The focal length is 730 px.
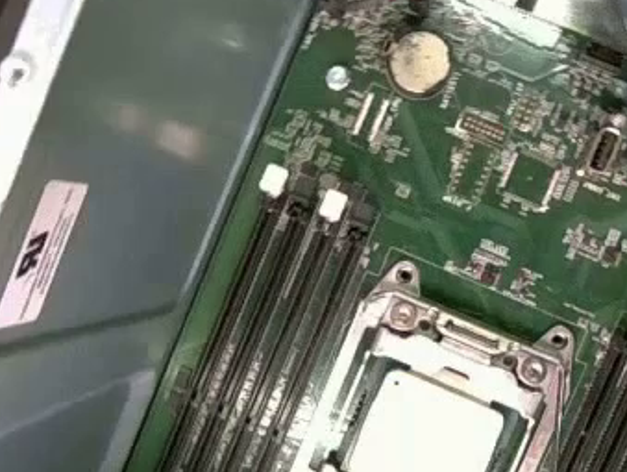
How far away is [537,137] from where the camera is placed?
0.782 feet

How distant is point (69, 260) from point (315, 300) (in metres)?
0.10

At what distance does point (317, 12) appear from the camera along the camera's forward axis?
25.0 cm

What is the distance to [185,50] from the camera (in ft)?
0.57

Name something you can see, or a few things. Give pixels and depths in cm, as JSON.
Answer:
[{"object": "cpu cover", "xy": [441, 341], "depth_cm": 23.6}]

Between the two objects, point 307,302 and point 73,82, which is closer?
point 73,82

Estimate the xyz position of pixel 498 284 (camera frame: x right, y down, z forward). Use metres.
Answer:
(0.062, 0.016, 0.239)

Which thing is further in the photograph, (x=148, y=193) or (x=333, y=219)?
(x=333, y=219)

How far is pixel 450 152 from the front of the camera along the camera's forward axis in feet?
0.80

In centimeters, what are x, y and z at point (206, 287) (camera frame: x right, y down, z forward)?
(-3.6, 1.8, 25.4)

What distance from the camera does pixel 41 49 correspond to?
0.10 metres

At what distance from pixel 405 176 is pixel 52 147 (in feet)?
0.44

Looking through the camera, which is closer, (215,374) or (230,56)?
(230,56)

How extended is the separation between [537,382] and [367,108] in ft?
0.35

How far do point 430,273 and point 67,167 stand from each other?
134 mm

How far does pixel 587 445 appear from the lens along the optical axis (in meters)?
0.23

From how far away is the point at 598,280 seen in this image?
23.5cm

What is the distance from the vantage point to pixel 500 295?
0.24 m
